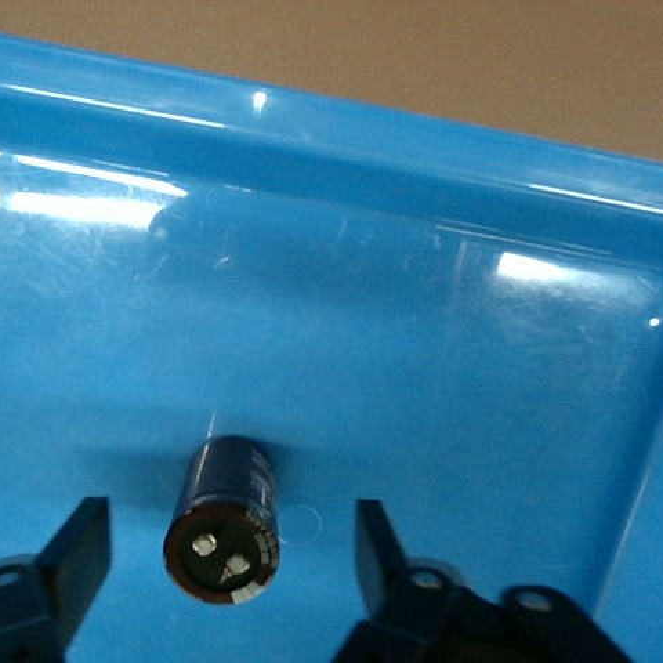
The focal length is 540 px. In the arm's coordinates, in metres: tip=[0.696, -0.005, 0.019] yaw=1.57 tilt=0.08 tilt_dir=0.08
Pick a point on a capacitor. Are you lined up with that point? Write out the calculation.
Capacitor: pixel (223, 544)
Going straight down, the gripper lands at: (231, 539)
Offset right in the image ~ -0.001 m
Offset up in the image ~ 0.013 m
Image right, in the arm's axes = (cos(yaw), sin(yaw)) = (cos(1.57), sin(1.57)) = (0.001, 1.000)
Image up, in the arm's axes = (-sin(yaw), cos(yaw)) = (-1.000, 0.001)
Move = offset right * image right + offset up * image up = -0.001 * (0.001, 1.000) + 0.013 * (-1.000, 0.001) = (-0.013, -0.001) m
Goal = tip + move = (0.696, -0.005) + (-0.013, -0.001) = (0.683, -0.006) m
Distance to move = sqrt((-0.013)**2 + (-0.001)**2) = 0.013 m
Lined up (within 0.02 m)? 0.013 < 0.02, so yes
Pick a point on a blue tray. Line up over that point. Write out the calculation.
Blue tray: pixel (97, 263)
Going straight down, the gripper lands at: (231, 539)
Offset right in the image ~ -0.041 m
Offset up in the image ~ 0.085 m
Image right, in the arm's axes = (cos(yaw), sin(yaw)) = (cos(1.57), sin(1.57)) = (0.001, 1.000)
Image up, in the arm's axes = (-sin(yaw), cos(yaw)) = (-1.000, 0.001)
Move = offset right * image right + offset up * image up = -0.041 * (0.001, 1.000) + 0.085 * (-1.000, 0.001) = (-0.085, -0.041) m
Goal = tip + move = (0.696, -0.005) + (-0.085, -0.041) = (0.611, -0.046) m
Distance to move = sqrt((-0.085)**2 + (-0.041)**2) = 0.094 m
Lined up already (within 0.02 m)? 0.094 >= 0.02, so no
